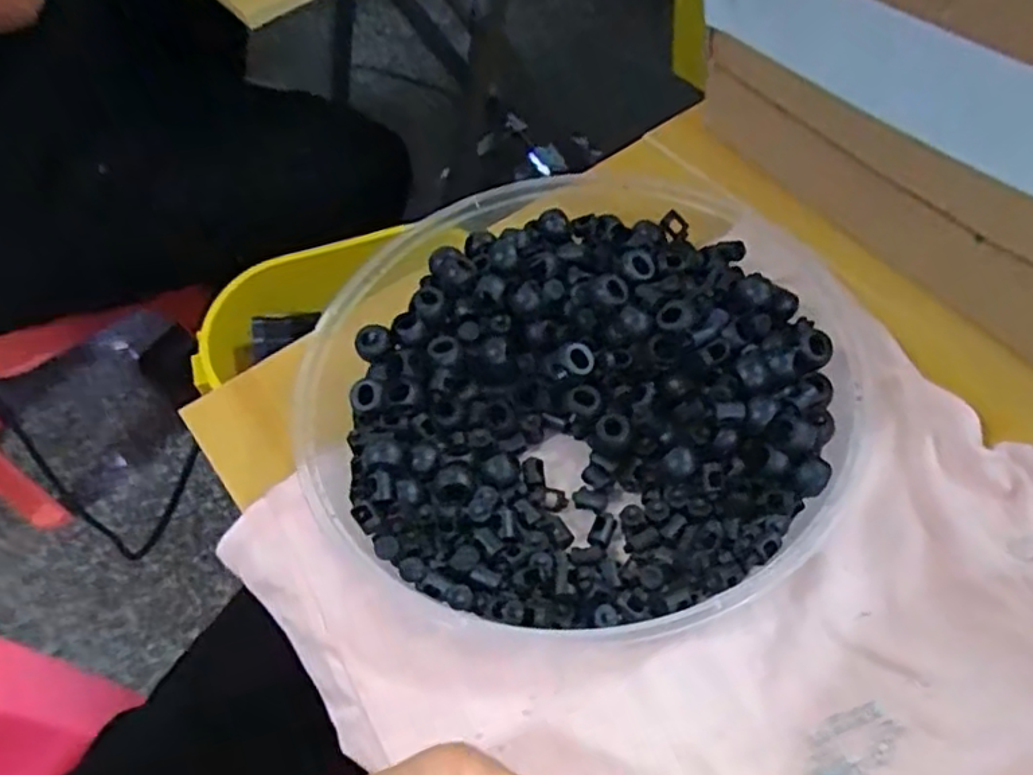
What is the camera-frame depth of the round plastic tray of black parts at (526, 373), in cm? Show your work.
Edges: (294, 406), (860, 406)
Physical size across the line of sight ≈ 25.0 cm
Size in pixels = 860 − 294 = 566 px
Focal length ≈ 770 px
Distance from the camera = focal length × physical size ÷ size in pixels = 770 × 25.0 ÷ 566 = 34.0 cm
